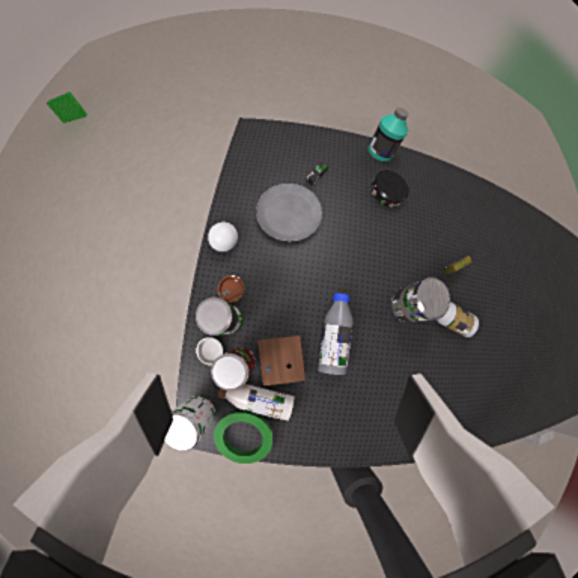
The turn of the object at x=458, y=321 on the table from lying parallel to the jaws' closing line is 23°.
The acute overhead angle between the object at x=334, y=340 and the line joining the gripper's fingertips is 82°.
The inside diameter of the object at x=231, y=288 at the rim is 4.6 centimeters.
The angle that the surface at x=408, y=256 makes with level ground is 0°.
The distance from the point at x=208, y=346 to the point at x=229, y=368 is 14.6 centimeters.
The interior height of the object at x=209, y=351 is 1.5 centimeters.
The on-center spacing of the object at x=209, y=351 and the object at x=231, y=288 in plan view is 12.4 centimeters.
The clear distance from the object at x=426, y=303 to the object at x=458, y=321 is 1.0 centimeters.
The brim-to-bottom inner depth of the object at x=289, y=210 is 1.2 centimeters.
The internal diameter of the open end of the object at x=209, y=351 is 4.6 centimeters.
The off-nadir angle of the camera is 10°.
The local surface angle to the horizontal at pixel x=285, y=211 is 0°.
